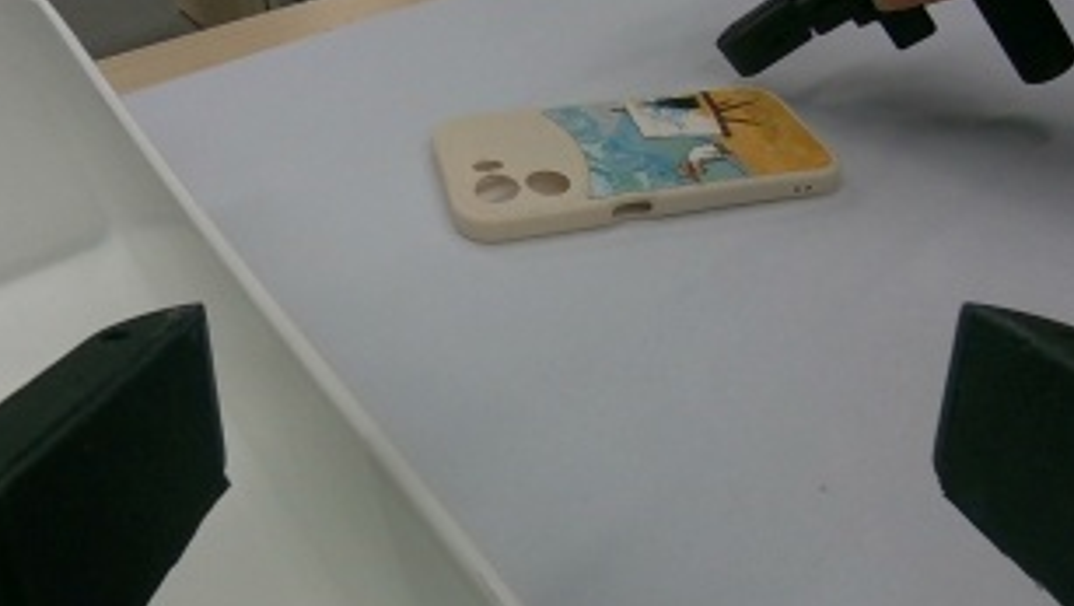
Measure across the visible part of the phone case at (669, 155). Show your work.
Actual span ~ 16.6 cm
Edge pixels: (442, 184), (814, 137)
Span in pixels = sqrt((814 - 442)**2 + (184 - 137)**2) = 375 px
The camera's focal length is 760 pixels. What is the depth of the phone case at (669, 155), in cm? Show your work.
Distance = focal length * actual span / span in pixels = 760 * 16.6 / 375 = 33.6 cm
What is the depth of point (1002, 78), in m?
0.413
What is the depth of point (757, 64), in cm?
37.8
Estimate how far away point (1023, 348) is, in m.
0.080
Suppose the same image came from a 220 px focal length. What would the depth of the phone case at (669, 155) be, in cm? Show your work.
Distance = focal length * actual span / span in pixels = 220 * 16.6 / 375 = 9.7 cm
